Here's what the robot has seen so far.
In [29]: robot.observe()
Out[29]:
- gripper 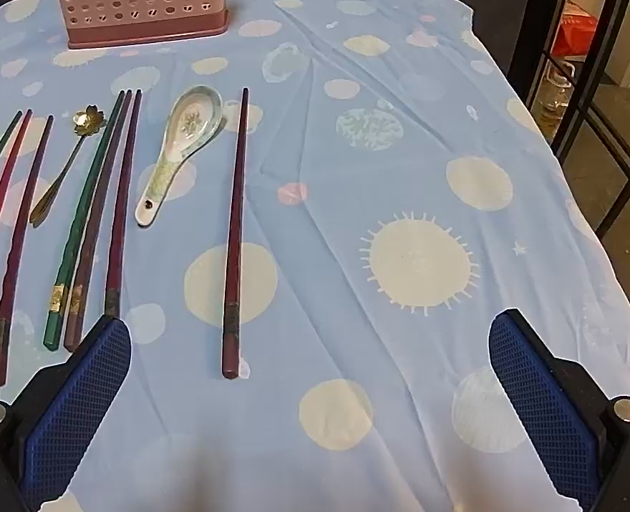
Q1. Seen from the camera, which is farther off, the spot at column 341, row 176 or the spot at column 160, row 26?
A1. the spot at column 160, row 26

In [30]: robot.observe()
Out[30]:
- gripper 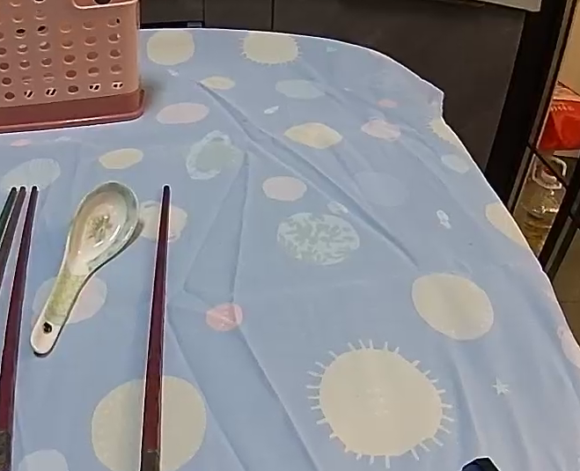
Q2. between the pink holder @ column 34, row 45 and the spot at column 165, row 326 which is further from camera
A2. the pink holder @ column 34, row 45

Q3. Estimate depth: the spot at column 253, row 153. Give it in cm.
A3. approximately 41.3 cm

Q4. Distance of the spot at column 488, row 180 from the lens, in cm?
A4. approximately 124.5 cm

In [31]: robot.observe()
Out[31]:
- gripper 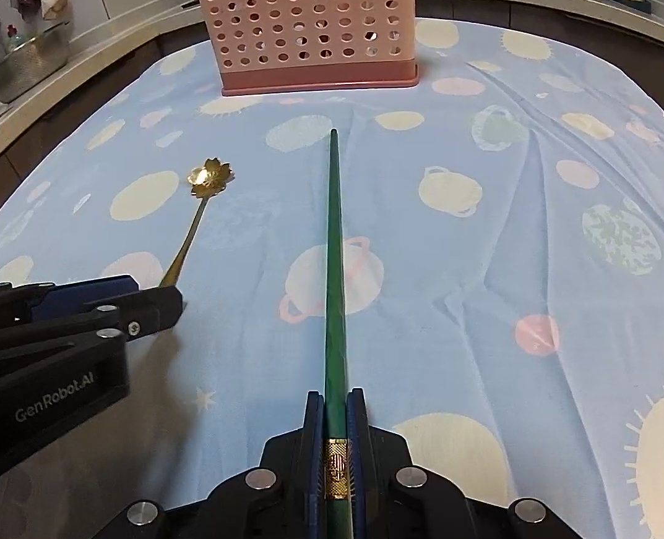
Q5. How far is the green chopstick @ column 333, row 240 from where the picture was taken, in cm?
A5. approximately 17.5 cm

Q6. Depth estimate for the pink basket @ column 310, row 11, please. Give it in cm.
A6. approximately 26.0 cm

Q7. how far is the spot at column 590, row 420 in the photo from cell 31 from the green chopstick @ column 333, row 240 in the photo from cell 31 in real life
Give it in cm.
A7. approximately 13.2 cm

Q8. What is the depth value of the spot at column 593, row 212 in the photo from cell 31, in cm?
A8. approximately 17.3 cm

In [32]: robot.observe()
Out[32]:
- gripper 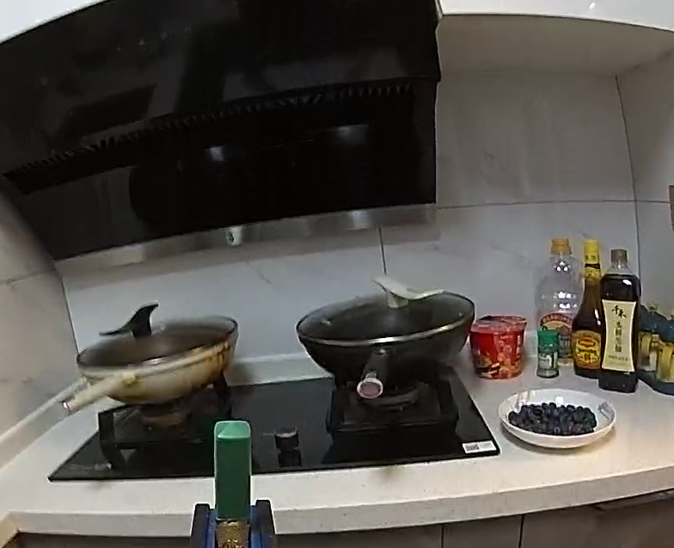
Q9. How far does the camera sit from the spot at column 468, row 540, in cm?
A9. approximately 67.0 cm

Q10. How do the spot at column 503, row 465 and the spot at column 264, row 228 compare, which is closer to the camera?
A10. the spot at column 503, row 465

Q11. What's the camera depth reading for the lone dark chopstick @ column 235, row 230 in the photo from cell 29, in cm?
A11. approximately 26.1 cm

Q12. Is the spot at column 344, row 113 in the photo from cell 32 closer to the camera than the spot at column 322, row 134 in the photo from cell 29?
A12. no

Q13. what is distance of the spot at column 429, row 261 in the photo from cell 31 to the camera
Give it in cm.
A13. approximately 16.3 cm

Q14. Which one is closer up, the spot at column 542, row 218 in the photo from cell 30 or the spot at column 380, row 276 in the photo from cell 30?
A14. the spot at column 380, row 276 in the photo from cell 30

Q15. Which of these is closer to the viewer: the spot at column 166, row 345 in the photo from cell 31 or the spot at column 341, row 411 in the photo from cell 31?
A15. the spot at column 341, row 411 in the photo from cell 31

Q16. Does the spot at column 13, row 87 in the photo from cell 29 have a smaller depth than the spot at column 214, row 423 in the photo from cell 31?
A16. no

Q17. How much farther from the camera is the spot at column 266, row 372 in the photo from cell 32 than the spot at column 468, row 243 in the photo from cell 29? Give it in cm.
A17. 96.3 cm

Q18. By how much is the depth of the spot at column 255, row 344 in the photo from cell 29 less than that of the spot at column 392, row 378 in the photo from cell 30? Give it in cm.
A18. 3.8 cm

